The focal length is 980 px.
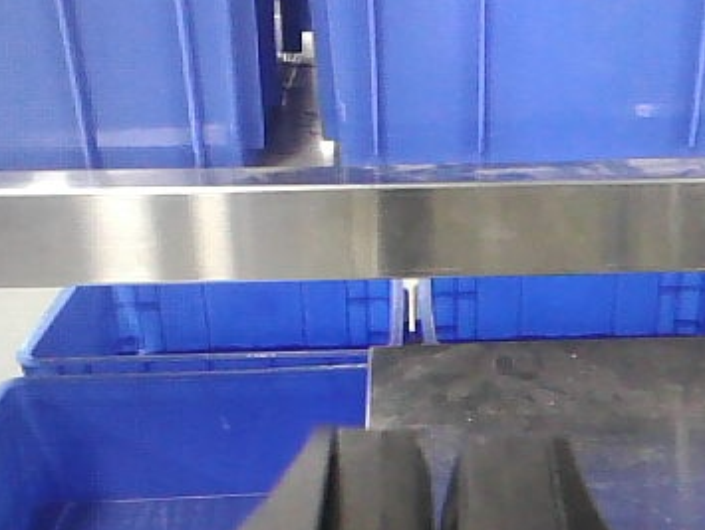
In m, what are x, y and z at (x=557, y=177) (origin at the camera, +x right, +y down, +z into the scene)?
(0.120, -0.052, 0.573)

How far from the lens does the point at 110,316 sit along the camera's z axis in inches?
53.96

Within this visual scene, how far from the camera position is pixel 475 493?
0.328ft

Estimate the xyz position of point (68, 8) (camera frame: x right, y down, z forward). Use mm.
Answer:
(-161, -146, 576)

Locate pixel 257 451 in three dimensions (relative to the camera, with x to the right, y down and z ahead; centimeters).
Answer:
(-10.9, 21.4, 112.9)

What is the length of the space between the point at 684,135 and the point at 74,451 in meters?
0.79

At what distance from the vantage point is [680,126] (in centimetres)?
61.2

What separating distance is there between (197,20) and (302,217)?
132mm

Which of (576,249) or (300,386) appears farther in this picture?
(300,386)

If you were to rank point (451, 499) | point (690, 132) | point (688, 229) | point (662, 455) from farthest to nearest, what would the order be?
1. point (690, 132)
2. point (688, 229)
3. point (662, 455)
4. point (451, 499)

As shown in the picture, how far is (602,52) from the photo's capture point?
0.60 metres

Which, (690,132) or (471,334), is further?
(471,334)

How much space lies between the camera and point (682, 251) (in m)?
0.57

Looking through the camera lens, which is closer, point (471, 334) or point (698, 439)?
point (698, 439)

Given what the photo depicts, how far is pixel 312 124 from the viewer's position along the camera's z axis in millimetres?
715

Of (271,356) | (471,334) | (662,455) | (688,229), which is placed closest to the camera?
(662,455)

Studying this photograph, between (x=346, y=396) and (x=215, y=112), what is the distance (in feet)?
1.81

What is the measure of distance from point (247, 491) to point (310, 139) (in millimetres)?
598

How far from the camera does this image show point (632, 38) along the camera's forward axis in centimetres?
59.2

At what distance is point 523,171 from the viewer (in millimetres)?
588

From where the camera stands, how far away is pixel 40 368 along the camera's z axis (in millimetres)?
1119

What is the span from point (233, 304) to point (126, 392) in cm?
27.9

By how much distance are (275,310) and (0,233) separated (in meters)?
0.78
